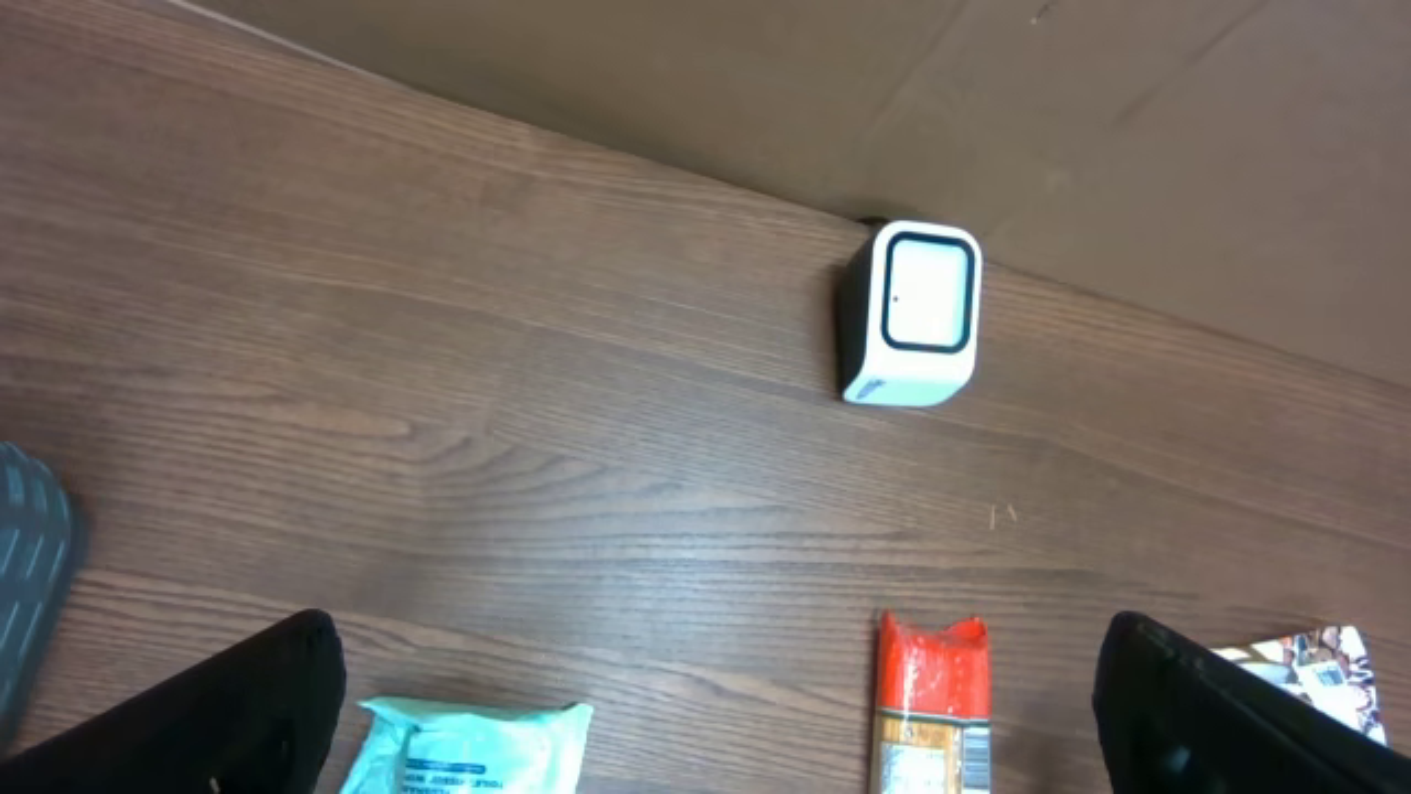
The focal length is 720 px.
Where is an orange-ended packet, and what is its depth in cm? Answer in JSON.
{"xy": [933, 662], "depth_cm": 49.9}
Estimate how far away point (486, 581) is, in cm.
46.0
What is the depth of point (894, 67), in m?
0.460
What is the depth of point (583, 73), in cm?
51.4
